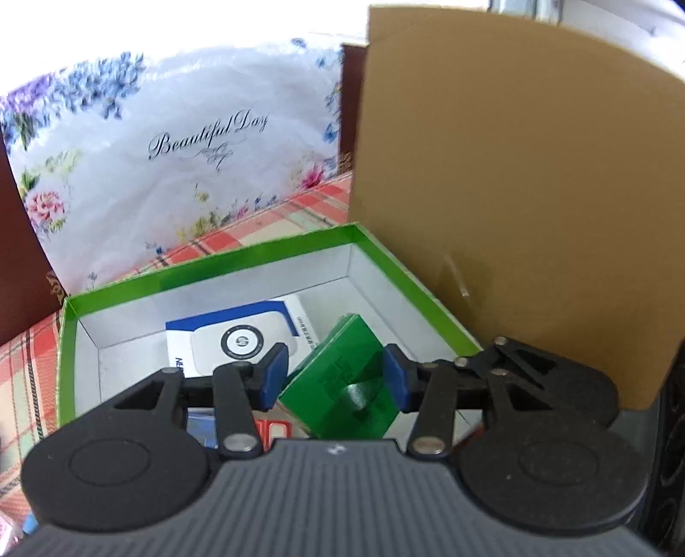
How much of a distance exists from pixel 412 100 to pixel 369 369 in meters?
0.20

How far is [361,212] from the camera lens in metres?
0.32

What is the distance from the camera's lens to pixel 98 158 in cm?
25.0

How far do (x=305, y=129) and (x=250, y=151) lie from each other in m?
0.10

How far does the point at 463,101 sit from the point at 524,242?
0.10 m

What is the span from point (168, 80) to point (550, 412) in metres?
0.40

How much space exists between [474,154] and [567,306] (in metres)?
0.12

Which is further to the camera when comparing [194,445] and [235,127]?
[235,127]

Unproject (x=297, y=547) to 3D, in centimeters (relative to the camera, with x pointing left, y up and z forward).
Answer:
(0.5, -4.0, 3.5)

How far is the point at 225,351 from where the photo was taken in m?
0.22

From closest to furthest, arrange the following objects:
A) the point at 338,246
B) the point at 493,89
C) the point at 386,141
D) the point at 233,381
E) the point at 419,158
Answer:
the point at 233,381 < the point at 493,89 < the point at 419,158 < the point at 386,141 < the point at 338,246

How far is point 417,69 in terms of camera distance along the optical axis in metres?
0.20

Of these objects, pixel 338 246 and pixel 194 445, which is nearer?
pixel 194 445

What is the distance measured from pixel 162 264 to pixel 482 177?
0.35 m

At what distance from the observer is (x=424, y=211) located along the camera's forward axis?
24.7cm

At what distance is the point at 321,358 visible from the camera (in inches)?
5.62

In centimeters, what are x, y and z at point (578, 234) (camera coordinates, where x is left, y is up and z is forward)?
(-13.7, 2.5, 14.0)

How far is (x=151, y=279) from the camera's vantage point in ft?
0.75

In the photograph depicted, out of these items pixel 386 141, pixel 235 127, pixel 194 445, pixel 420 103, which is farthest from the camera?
pixel 235 127

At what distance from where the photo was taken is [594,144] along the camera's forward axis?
0.11 metres

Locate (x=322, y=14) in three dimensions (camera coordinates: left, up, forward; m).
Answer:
(0.018, 0.414, 0.379)

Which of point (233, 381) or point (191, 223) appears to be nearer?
point (233, 381)

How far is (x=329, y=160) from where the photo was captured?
0.53 metres
